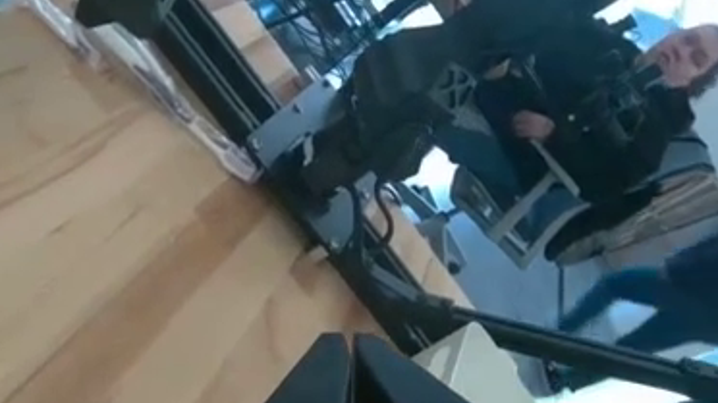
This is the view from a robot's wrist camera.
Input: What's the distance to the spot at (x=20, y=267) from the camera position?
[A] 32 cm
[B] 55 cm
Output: A
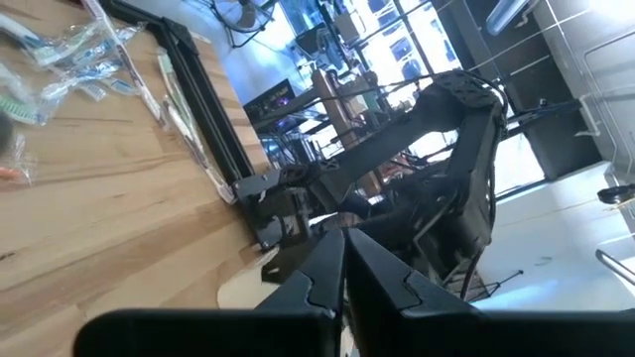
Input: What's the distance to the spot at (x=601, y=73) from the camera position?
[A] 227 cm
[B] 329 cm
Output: B
